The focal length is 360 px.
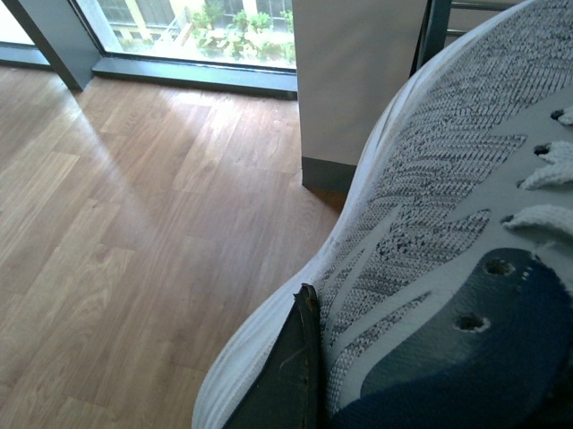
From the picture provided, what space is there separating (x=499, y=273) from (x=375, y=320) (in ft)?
0.081

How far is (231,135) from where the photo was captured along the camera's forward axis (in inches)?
42.60

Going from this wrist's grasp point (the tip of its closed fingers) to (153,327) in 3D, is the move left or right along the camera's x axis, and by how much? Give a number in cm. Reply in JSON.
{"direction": "left", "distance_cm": 29.2}

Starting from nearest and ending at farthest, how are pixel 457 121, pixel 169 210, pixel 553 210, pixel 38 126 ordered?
pixel 553 210, pixel 457 121, pixel 169 210, pixel 38 126

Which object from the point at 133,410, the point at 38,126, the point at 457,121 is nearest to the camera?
the point at 457,121

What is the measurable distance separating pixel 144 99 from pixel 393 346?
4.405 ft

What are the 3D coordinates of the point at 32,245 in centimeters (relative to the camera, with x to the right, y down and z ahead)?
(-65.7, 7.0, 91.5)

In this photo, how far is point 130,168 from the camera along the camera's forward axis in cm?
103.9

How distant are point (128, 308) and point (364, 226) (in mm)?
807

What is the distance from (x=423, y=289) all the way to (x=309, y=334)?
0.084 feet

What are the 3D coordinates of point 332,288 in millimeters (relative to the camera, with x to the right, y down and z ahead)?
(12, 18, 92)

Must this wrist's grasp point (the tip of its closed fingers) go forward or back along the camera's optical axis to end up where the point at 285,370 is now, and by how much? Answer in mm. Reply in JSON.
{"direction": "back", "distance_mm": 35}

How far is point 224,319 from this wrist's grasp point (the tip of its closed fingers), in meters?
0.689

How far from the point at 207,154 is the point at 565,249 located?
1037 mm

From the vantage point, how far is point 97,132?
3.763ft

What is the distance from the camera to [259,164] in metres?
0.997

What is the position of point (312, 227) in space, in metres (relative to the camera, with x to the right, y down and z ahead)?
(0.061, 0.022, 0.858)

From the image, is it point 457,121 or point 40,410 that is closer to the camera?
point 457,121

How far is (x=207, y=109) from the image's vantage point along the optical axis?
1165 millimetres

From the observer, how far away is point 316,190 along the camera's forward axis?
0.923m

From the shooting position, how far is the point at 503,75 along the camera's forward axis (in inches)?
4.09

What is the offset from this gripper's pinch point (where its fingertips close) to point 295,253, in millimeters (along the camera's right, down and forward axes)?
(11, 59, 719)

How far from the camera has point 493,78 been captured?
0.106m

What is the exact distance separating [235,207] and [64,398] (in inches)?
21.25

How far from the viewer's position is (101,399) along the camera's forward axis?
0.693 m

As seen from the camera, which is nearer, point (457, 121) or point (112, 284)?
point (457, 121)

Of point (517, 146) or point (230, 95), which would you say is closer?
point (517, 146)
